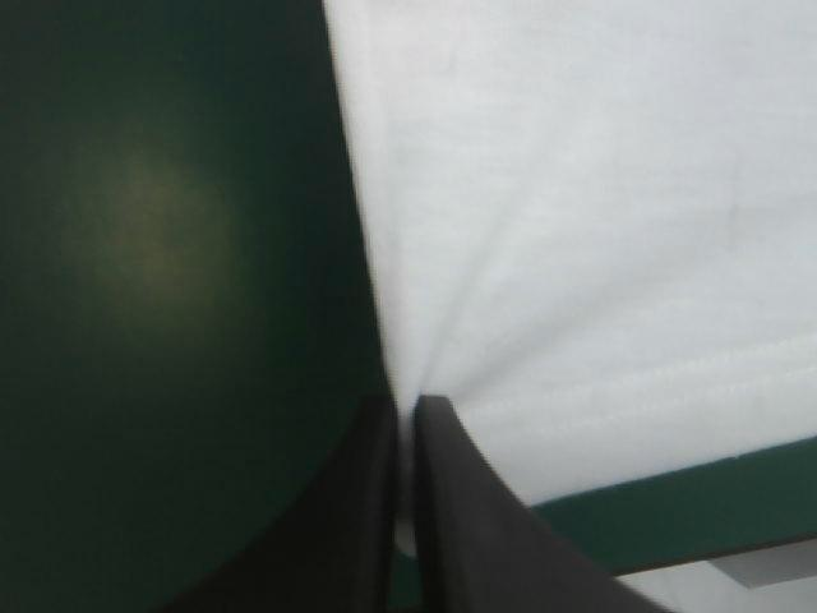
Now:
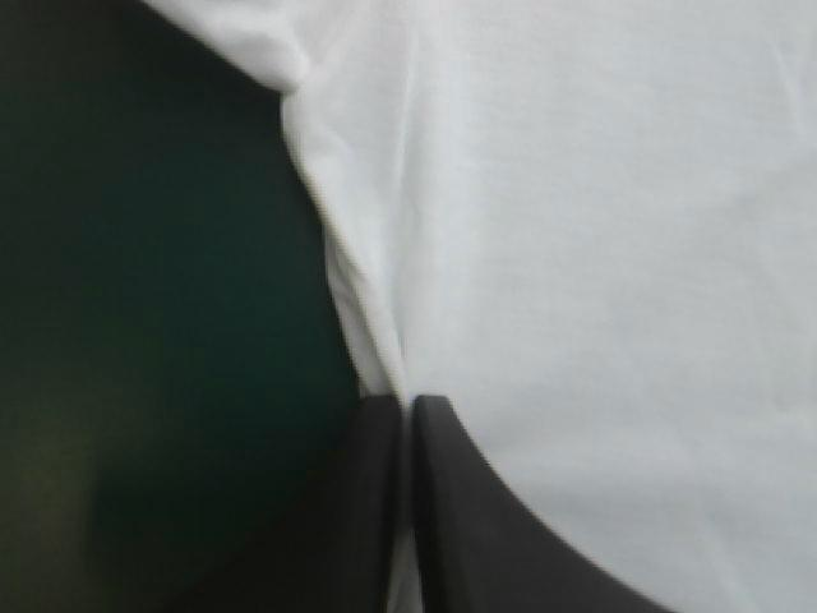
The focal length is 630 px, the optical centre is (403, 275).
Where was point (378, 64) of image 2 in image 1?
out of view
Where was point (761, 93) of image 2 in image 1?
out of view
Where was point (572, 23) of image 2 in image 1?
out of view
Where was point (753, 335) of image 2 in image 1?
out of view
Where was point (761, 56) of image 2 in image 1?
out of view
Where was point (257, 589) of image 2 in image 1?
on the gripper
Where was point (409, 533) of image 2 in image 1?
on the gripper
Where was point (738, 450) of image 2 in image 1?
out of view
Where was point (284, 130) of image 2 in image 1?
out of view
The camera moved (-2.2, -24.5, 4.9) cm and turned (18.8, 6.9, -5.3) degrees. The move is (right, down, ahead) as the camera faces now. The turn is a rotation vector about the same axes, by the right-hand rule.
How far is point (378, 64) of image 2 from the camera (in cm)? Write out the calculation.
In image 1: out of view, so can't triangulate
Estimated depth ~ 12.9 cm
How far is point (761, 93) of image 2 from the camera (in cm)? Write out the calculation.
In image 1: out of view, so can't triangulate
Estimated depth ~ 14.3 cm
